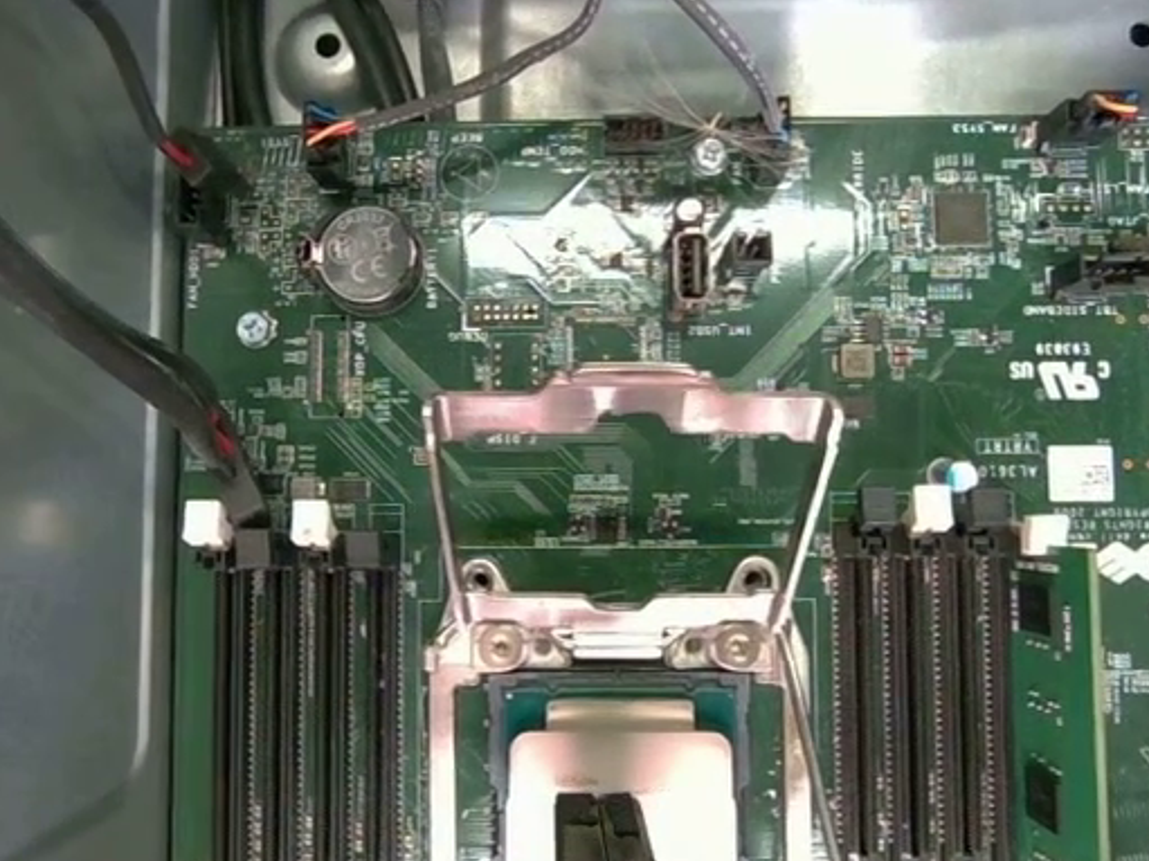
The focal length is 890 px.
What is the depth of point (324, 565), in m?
0.17
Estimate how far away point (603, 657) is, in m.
0.17
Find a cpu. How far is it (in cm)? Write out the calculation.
Pixel: (619, 769)
Edges: (509, 784), (734, 793)
Size in the image = sqrt((734 - 509)**2 + (793 - 784)**2) = 225 px
Real size ~ 4.3 cm
Distance = focal length * real size / size in the image = 890 * 4.3 / 225 = 17.0 cm
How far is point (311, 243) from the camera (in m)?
0.18
